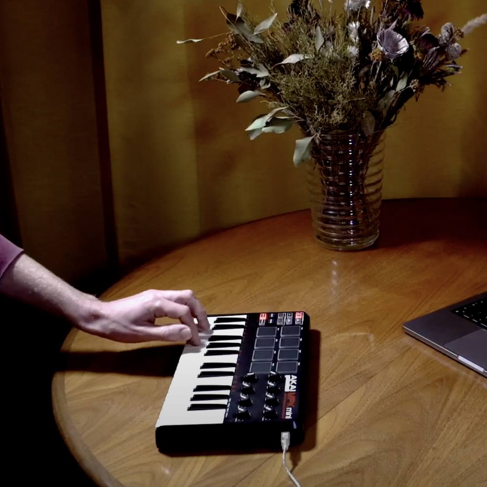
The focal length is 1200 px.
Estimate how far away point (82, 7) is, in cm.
233.7
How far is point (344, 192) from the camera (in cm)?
201.9
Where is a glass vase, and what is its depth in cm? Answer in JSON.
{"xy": [346, 189], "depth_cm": 201.6}
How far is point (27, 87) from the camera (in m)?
2.318
